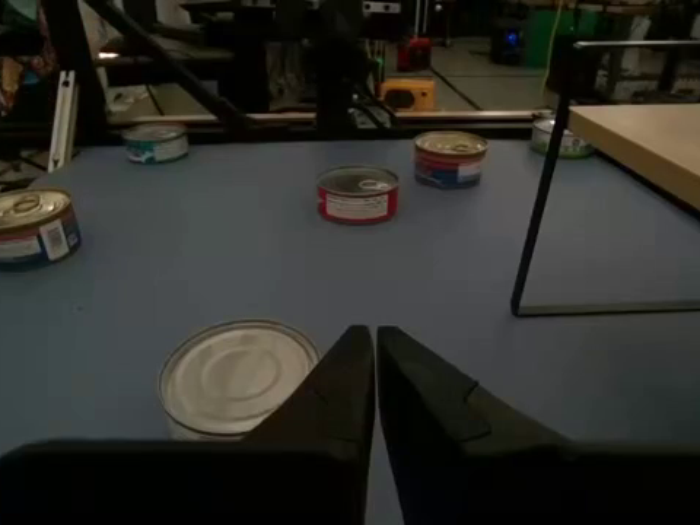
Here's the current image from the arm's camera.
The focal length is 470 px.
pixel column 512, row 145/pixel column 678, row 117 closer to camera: Pixel column 678, row 117
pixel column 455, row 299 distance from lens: 36.4 cm
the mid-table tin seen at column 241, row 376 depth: 24.2 cm
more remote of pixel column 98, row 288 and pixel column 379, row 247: Pixel column 379, row 247
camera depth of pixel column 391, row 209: 47.9 cm
